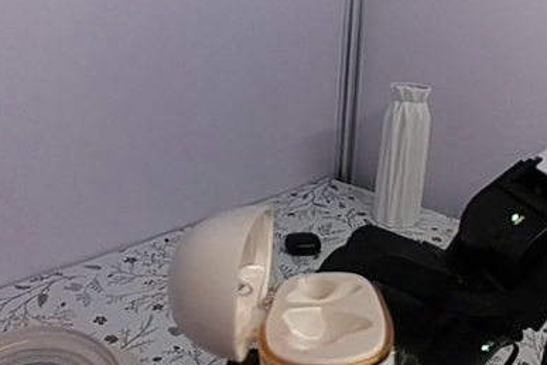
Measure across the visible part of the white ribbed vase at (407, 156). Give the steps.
Actual span ≈ 7.5 cm
Edges: (380, 153), (425, 158)
Apparent span = √((425 − 380)² + (158 − 153)²) = 45 px
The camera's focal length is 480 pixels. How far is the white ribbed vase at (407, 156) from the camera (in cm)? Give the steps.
Depth = focal length × actual span ÷ apparent span = 480 × 7.5 ÷ 45 = 80.0 cm
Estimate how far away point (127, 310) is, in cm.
52.3
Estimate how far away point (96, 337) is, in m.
0.466
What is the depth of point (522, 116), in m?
0.808
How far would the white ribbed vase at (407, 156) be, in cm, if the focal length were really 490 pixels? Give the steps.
Depth = focal length × actual span ÷ apparent span = 490 × 7.5 ÷ 45 = 81.7 cm
